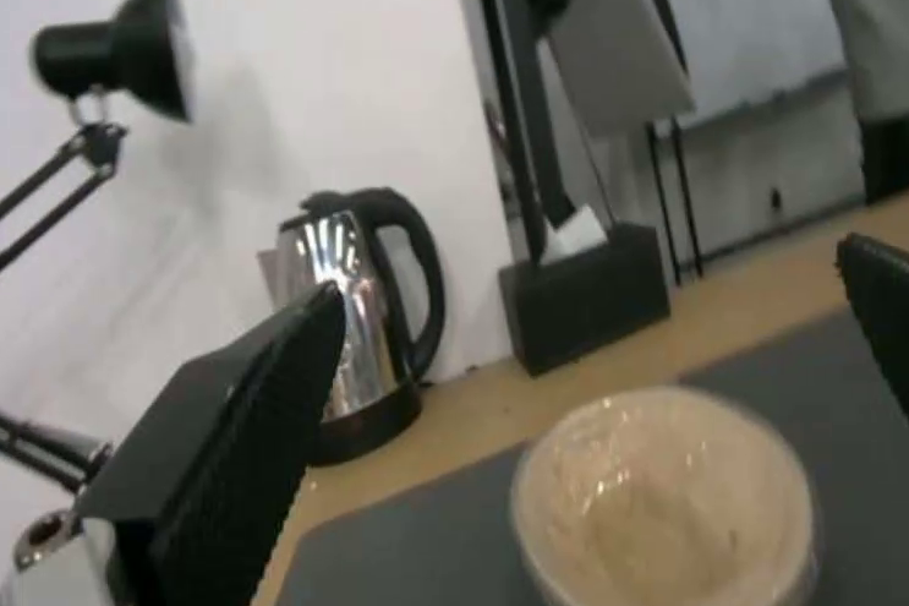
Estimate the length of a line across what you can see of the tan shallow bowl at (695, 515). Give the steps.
Real size ≈ 14.9 cm
Opposite edges: (515, 525), (814, 509)
Size in pixels = √((814 - 515)² + (525 - 509)²) = 299 px
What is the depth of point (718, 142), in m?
3.214
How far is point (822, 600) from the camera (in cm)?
32.1
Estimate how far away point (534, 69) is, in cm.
96.4
